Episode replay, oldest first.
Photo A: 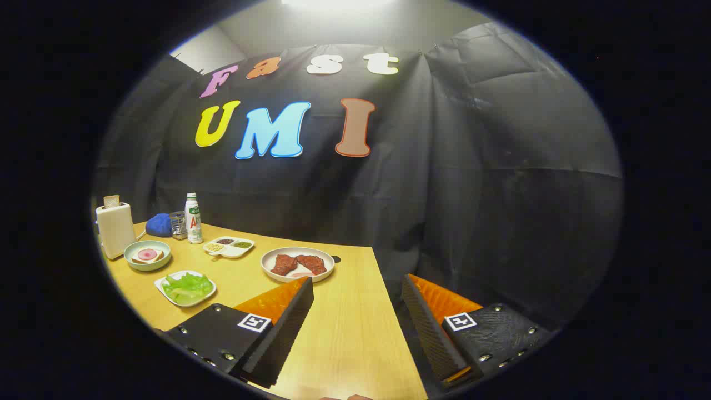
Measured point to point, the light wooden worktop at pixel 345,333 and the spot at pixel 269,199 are 66.3cm apart.
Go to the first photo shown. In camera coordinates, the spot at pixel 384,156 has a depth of 72.6cm.
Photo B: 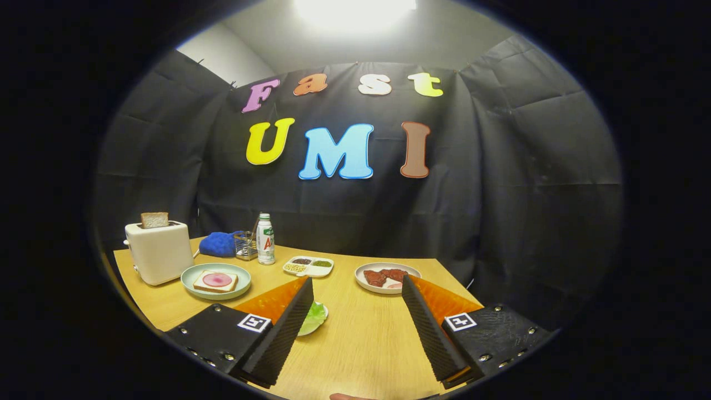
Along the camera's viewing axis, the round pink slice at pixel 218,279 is 32.2cm out.
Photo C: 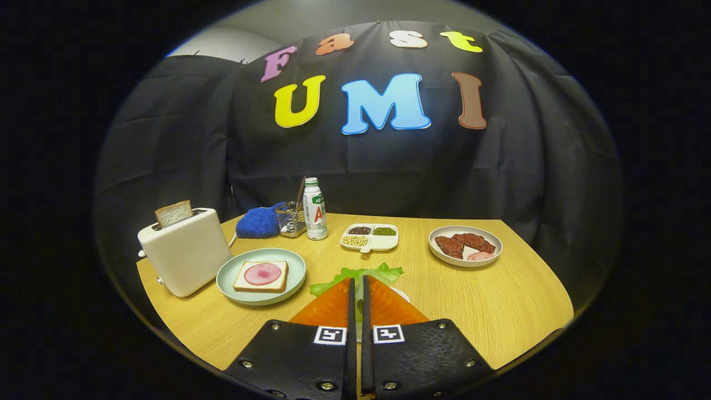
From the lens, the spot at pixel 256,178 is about 89.5cm away.
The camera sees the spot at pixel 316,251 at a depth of 47.5cm.
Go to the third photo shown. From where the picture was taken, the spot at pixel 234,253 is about 42.2cm away.
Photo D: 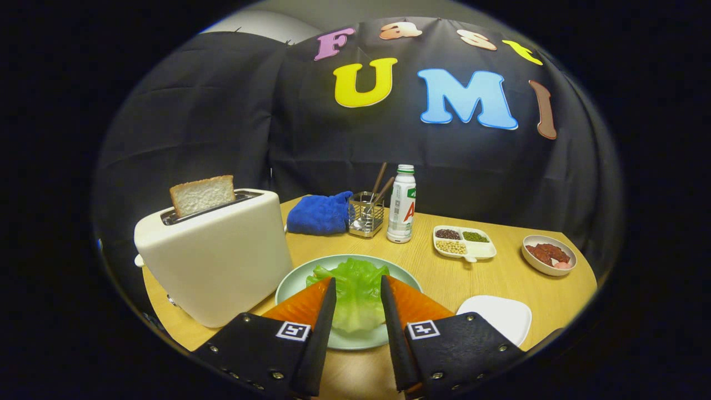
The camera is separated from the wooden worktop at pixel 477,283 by 25.7cm.
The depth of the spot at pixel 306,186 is 87.6cm.
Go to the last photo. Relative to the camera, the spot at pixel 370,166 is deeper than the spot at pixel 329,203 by 20.7cm.
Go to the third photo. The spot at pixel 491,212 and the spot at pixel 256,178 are 118.6cm apart.
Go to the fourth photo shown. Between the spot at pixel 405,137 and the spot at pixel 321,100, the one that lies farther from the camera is the spot at pixel 321,100.
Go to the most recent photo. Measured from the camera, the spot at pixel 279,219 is 24.0cm away.
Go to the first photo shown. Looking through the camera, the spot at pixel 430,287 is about 11.6cm away.
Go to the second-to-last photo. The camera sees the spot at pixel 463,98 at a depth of 51.0cm.
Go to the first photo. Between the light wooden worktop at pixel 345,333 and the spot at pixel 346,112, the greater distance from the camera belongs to the spot at pixel 346,112.
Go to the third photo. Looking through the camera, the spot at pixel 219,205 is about 95.6cm away.
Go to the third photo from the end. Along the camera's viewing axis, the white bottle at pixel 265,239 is 56.0cm out.
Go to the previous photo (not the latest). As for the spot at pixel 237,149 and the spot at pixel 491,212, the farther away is the spot at pixel 237,149.
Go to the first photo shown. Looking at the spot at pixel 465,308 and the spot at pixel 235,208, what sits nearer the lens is the spot at pixel 465,308.
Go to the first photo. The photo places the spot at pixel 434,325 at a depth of 6.8cm.
